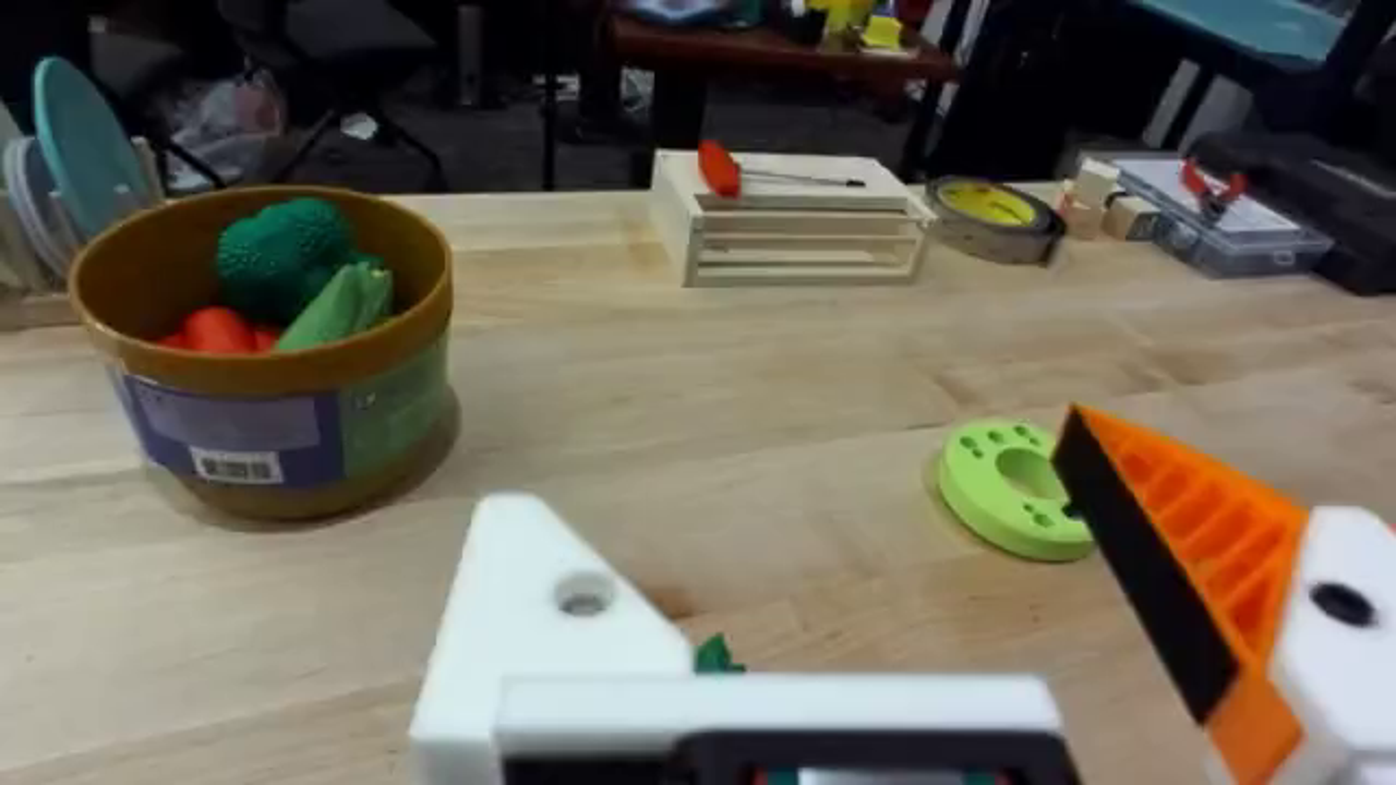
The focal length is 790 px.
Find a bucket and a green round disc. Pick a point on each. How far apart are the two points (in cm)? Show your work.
Bucket: at (289, 432), depth ~ 30.2 cm
Green round disc: at (995, 480), depth ~ 40.5 cm
Offset in the image plane ~ 30.9 cm
Depth offset = 40.5 - 30.2 = 10.3 cm
Straight-line distance = sqrt(offset in the image plane**2 + depth offset**2) = sqrt(30.9**2 + 10.3**2) = 32.6 cm
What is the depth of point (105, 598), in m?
0.305
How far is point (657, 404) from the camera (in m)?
0.444
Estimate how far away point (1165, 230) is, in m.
0.709
